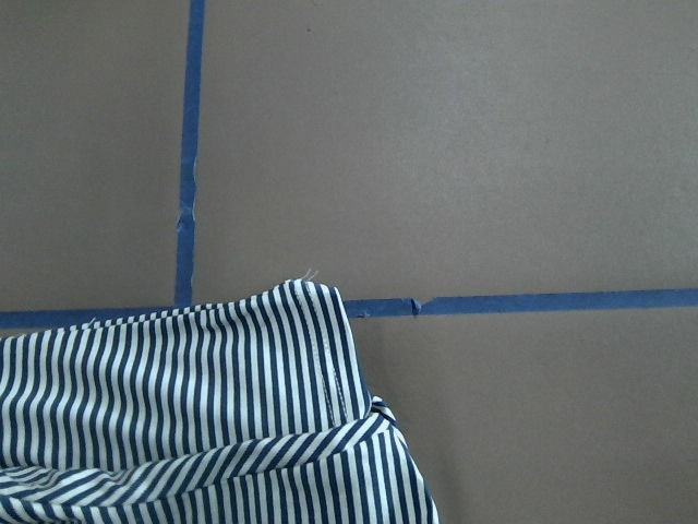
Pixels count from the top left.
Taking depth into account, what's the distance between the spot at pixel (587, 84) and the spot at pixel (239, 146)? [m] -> 0.222 m
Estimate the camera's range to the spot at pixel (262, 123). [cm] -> Estimated at 31.1 cm.
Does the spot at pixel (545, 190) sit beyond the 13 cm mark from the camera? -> yes
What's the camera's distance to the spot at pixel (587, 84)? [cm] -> Somewhere near 32.0 cm.
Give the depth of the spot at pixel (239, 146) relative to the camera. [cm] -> It's 30.6 cm away.
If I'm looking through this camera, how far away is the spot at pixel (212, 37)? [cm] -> It's 32.9 cm away.
